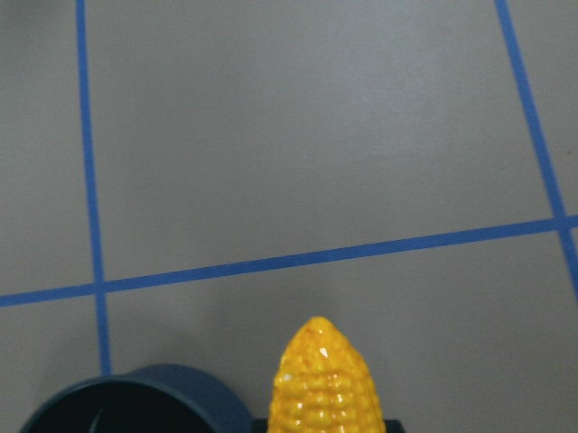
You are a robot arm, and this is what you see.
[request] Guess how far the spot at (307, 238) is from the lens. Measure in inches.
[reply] 14.1 inches.
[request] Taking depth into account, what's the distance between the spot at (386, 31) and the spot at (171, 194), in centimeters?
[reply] Looks like 24.4 centimeters.
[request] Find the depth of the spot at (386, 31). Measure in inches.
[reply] The camera is 14.7 inches from the spot at (386, 31).
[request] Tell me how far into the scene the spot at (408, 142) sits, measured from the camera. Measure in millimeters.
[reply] I'd estimate 358 millimeters.
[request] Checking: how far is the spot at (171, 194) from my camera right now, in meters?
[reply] The spot at (171, 194) sits about 0.380 meters away.
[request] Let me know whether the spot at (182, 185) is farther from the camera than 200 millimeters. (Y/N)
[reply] Y.
